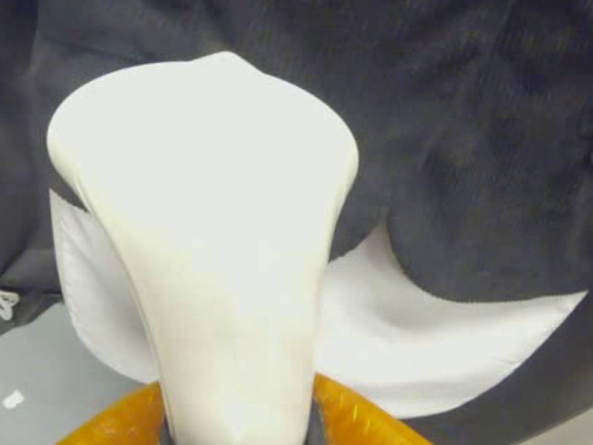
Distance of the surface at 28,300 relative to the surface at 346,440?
130 centimeters
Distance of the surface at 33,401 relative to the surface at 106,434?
113 centimeters
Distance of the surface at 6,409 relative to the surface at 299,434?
117 centimeters
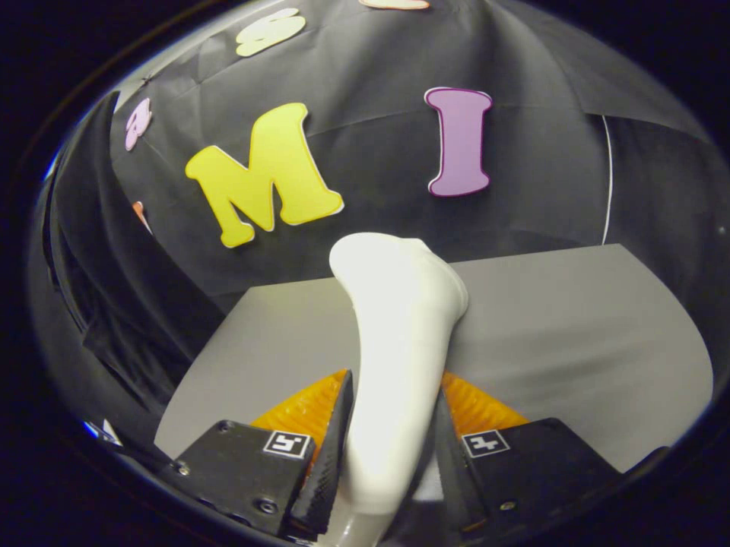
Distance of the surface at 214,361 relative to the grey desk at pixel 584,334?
34 centimeters
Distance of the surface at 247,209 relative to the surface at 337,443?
55 centimeters
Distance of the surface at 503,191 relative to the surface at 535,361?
53 centimeters
